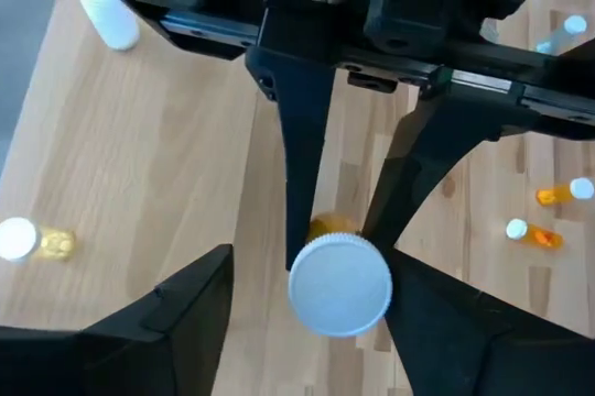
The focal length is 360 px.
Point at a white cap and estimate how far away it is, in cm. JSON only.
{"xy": [338, 275], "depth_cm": 8.9}
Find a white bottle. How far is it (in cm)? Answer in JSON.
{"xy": [118, 20], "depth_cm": 28.8}
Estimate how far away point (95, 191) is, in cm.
29.0
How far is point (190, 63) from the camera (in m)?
0.320
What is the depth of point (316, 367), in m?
0.416
